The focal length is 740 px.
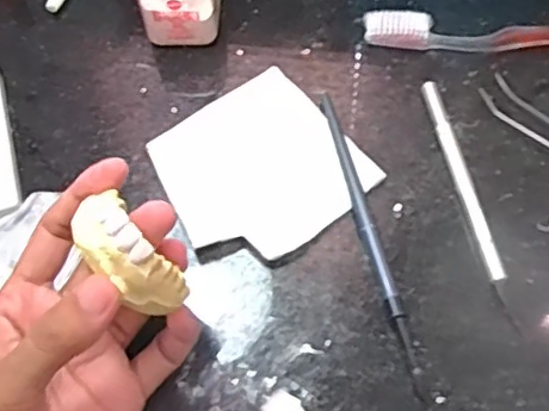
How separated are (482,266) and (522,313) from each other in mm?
27

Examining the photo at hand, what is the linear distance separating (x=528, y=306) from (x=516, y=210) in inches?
1.95

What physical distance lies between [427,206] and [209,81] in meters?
0.142

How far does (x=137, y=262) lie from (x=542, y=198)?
21.0 centimetres

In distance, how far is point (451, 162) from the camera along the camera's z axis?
378 mm

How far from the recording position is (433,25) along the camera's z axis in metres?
0.417

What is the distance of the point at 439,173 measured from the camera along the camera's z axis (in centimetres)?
38.0

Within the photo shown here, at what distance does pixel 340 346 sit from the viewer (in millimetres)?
342

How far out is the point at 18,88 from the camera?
0.421m

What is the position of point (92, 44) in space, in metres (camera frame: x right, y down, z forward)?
(-0.110, -0.098, 0.436)

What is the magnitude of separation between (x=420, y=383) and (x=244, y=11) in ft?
0.774

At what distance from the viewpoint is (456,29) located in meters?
0.418

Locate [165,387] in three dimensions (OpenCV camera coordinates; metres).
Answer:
(-0.049, 0.080, 0.335)

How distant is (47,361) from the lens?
0.268 m

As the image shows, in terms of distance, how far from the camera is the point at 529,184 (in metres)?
0.375

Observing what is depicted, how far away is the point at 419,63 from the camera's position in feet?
1.356

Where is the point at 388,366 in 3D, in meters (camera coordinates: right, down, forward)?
(0.051, 0.071, 0.337)
